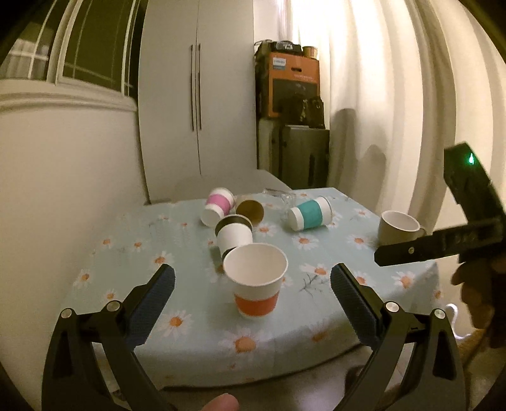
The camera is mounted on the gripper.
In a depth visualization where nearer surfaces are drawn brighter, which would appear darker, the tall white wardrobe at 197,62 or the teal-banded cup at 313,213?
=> the tall white wardrobe
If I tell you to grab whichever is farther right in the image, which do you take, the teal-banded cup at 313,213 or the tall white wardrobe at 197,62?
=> the teal-banded cup
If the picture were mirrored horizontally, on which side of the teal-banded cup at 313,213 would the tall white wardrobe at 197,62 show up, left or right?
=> right
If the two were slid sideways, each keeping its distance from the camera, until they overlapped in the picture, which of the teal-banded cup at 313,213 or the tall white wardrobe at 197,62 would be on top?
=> the teal-banded cup
